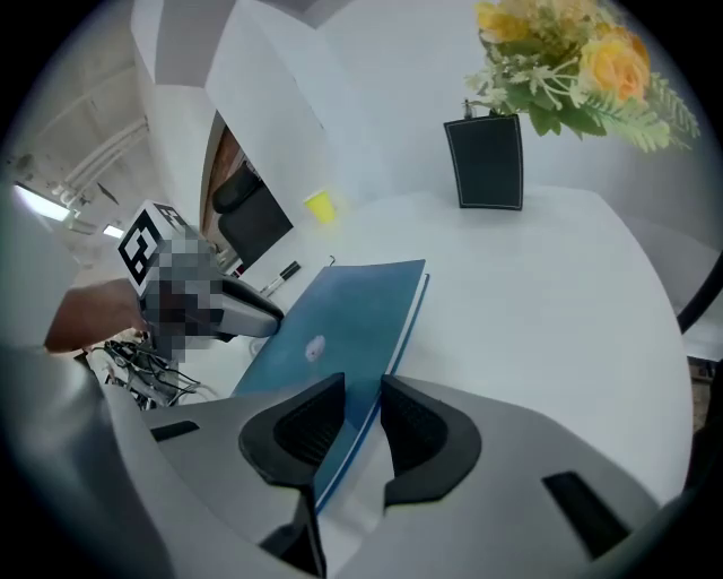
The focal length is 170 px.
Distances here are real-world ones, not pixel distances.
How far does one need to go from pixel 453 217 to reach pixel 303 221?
54.0cm

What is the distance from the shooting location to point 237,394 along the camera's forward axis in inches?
5.48

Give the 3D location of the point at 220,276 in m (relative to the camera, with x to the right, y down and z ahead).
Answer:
(-0.179, -0.019, 0.177)

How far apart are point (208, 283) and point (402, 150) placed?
485 millimetres

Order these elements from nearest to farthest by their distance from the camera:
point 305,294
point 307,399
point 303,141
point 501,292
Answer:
point 307,399 → point 501,292 → point 305,294 → point 303,141

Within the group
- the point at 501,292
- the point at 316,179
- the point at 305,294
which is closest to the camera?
the point at 501,292

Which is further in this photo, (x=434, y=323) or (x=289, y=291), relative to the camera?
(x=289, y=291)

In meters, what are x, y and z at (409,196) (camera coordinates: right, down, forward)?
(0.100, -0.207, 0.336)

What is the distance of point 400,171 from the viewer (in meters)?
0.392

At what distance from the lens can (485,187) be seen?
173mm

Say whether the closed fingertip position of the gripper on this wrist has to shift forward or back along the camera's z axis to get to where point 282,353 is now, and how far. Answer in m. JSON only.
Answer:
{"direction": "forward", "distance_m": 0.045}

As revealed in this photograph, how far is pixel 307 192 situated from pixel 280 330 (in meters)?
0.491

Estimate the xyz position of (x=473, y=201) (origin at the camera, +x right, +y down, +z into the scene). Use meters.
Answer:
(0.154, -0.126, 0.198)

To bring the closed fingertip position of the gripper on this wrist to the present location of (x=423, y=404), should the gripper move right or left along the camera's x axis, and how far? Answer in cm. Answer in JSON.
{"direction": "right", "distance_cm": 3.4}

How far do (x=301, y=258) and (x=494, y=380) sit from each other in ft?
1.132

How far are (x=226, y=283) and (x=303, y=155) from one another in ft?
1.382

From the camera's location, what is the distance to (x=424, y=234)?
211 millimetres

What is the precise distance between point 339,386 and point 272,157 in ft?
2.204

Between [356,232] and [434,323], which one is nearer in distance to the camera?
[434,323]

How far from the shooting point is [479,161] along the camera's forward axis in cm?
15.3

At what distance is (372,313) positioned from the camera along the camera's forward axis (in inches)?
5.60

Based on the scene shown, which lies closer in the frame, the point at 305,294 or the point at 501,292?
the point at 501,292

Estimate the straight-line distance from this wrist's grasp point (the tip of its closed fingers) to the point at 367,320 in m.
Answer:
0.045

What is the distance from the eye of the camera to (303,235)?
44.5cm

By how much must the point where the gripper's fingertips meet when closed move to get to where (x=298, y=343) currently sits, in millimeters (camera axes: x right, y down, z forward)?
(-54, -5, 44)

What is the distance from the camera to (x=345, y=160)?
0.361 meters

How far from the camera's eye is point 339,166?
37.0cm
